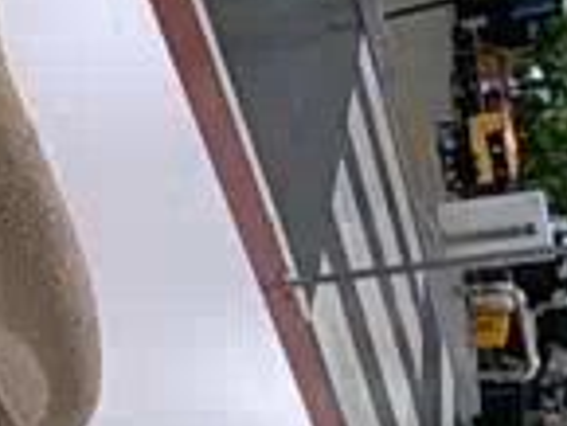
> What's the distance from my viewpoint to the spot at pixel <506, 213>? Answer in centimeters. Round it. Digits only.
762
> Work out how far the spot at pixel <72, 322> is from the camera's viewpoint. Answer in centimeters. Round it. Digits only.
32
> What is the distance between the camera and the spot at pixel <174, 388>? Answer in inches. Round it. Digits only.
19
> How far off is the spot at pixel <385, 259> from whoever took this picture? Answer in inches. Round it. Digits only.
228
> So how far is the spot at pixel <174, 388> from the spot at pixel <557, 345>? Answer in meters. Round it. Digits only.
8.22
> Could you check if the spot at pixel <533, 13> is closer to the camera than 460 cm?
No.
